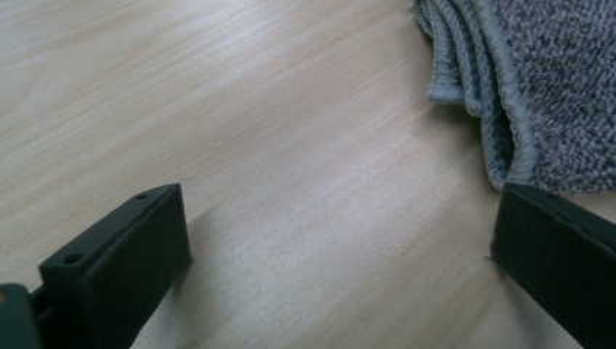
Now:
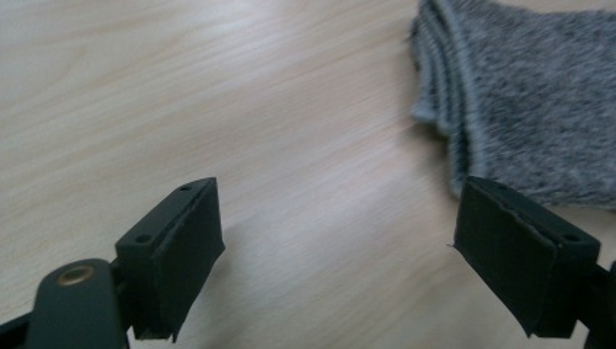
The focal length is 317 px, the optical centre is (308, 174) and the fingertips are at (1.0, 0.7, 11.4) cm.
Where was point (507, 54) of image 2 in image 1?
[544, 5]
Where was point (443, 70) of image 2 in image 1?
[464, 36]
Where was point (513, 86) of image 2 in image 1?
[556, 44]
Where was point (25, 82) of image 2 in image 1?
out of view
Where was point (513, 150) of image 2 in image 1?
[564, 124]
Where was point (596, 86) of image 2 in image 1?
out of view
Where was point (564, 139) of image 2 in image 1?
out of view
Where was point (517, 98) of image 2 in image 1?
[563, 58]
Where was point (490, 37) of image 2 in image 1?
out of view
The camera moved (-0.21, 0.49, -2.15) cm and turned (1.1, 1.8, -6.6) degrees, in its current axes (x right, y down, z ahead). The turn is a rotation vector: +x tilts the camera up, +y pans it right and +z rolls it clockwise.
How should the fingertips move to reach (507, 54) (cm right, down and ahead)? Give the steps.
In image 1: (544, 5)
Lens distortion: small
Corrected for the turn = (544, 5) rotated by (-1.1, -1.8, 6.6) degrees = (544, 43)
Shift in x = 544 - 507 = 37 px
Pixels from centre = 544 - 308 = 236 px
Depth = (focal length * move right - pixels from centre * move ahead) / shift = (317 * (-0.21) - 236 * (-2.15)) / 37 = (-66.57 - (-507.4)) / 37 = 440.83 / 37 = 11.9 cm
Right of the camera: about 7.6 cm
Down from the camera: about -4.6 cm
From the fingertips = (right, down, depth) - fingertips = (7.6, -4.6, 11.9) - (1.0, 0.7, 11.4) = (6.6, -5.3, 0.5) cm
Between the fingers? no
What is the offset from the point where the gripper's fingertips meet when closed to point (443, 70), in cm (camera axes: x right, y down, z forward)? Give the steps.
In image 1: (464, 36)
Lens distortion: small
Corrected for the turn = (464, 36) rotated by (-1.1, -1.8, 6.6) degrees = (465, 63)
Shift in x = 465 - 443 = 22 px
Pixels from centre = 465 - 308 = 157 px
Depth = (focal length * move right - pixels from centre * move ahead) / shift = (317 * (-0.21) - 157 * (-2.15)) / 22 = (-66.57 - (-337.55)) / 22 = 270.98 / 22 = 12.3 cm
Right of the camera = (x - centre x) * depth / focal length = (443 - 308) * 12.3 / 317 = 5.2 cm
Down from the camera = (y - centre y) * depth / focal length = (70 - 174) * 12.3 / 317 = -4.0 cm
From the fingertips = (right, down, depth) - fingertips = (5.2, -4.0, 12.3) - (1.0, 0.7, 11.4) = (4.2, -4.7, 0.9) cm
Between the fingers? no
